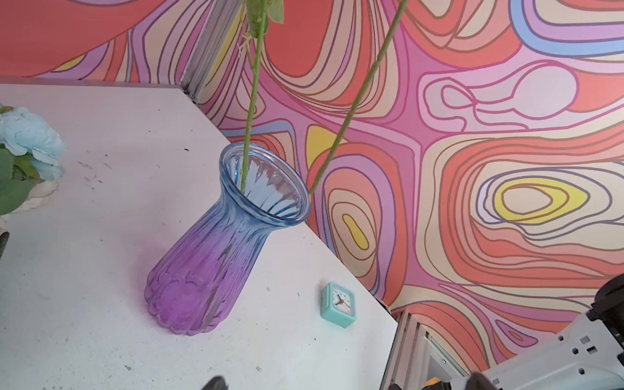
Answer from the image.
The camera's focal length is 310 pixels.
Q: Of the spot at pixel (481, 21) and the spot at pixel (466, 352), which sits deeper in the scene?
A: The spot at pixel (466, 352) is the farther one.
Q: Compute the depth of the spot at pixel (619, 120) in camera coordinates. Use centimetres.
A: About 46 cm from the camera.
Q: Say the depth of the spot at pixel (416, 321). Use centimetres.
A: Close to 71 cm.
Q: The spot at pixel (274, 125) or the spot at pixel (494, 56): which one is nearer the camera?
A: Closer: the spot at pixel (494, 56)
